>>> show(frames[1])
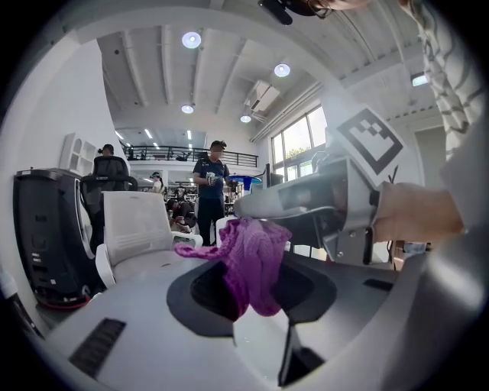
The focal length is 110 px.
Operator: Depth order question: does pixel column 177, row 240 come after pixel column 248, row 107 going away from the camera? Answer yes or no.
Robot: No.
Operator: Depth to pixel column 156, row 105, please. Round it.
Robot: About 4.1 metres.
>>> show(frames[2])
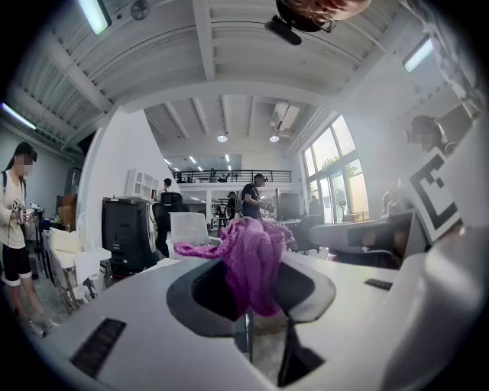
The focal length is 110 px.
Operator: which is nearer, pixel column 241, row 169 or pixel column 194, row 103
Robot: Pixel column 194, row 103.
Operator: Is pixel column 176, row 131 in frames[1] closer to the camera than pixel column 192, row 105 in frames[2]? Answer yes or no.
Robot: No.
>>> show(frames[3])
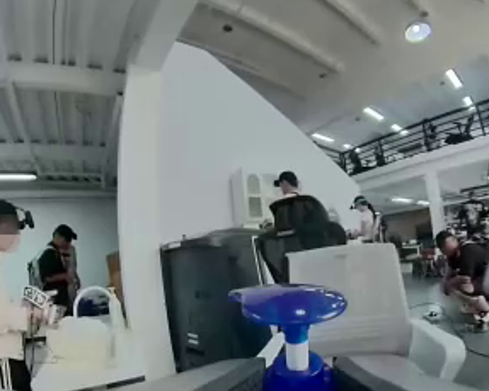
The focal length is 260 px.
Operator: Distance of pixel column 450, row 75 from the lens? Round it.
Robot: About 5.0 metres.
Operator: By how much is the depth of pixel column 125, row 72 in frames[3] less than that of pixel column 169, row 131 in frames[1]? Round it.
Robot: 2.9 metres.
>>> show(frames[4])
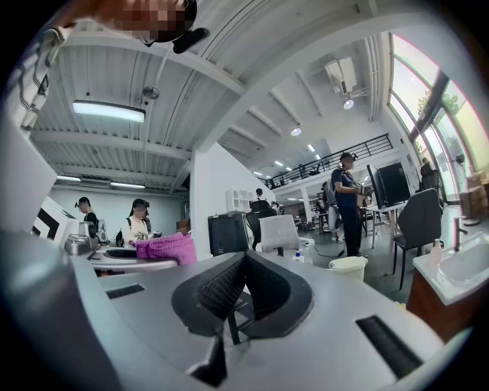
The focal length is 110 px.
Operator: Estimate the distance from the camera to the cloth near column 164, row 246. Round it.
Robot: About 0.1 metres.
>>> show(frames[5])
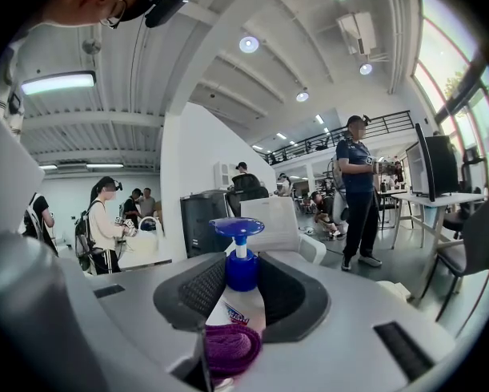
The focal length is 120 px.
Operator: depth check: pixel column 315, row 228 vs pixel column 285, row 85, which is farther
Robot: Pixel column 285, row 85.
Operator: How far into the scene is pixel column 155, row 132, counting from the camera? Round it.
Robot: About 2.2 metres.
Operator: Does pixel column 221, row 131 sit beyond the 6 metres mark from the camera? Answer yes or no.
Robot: No.
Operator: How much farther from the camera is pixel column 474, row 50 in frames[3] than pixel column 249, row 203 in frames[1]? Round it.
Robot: 3.8 metres.
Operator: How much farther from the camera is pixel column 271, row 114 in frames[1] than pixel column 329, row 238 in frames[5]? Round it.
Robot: 3.2 metres.
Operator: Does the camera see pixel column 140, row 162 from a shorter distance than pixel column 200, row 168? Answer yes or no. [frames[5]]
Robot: No.
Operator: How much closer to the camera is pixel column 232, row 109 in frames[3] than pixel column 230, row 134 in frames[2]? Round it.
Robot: 3.4 metres.
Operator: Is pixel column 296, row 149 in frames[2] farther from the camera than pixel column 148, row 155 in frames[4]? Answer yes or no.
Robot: Yes.
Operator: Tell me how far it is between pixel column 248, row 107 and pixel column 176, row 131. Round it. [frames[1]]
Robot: About 4.0 metres.
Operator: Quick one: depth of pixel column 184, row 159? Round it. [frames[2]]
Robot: About 6.9 metres.
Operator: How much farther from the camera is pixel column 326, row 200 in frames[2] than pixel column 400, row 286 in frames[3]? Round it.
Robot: 3.7 metres.
